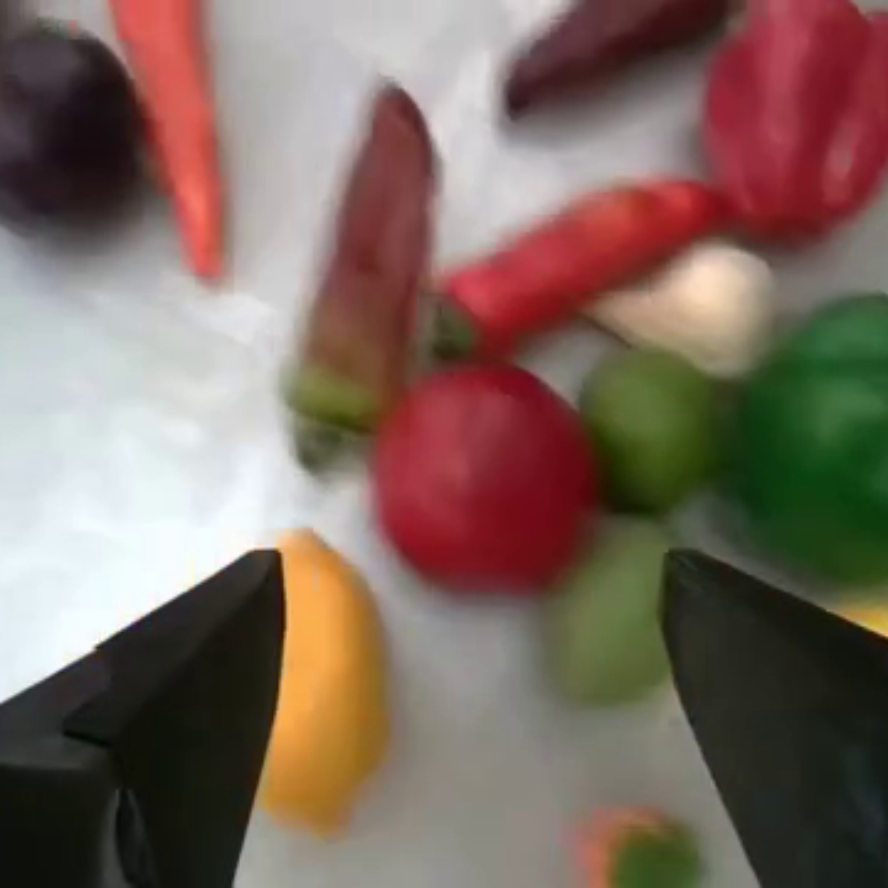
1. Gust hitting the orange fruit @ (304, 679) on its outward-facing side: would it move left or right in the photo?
right
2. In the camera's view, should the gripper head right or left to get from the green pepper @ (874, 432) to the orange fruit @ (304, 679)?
left
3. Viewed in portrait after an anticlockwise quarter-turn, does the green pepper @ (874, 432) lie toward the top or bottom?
top
